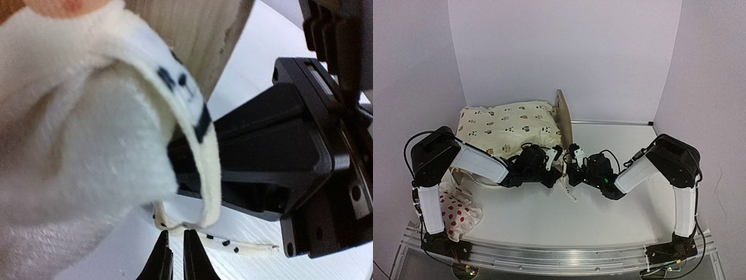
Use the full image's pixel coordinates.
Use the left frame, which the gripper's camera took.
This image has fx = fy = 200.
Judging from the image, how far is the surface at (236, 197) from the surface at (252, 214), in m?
0.015 meters
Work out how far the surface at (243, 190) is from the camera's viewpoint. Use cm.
10.1 centimeters
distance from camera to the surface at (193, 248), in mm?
74 millimeters
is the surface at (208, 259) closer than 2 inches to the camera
nope
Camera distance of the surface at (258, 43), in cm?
30.5 centimeters
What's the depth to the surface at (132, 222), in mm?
143 millimeters
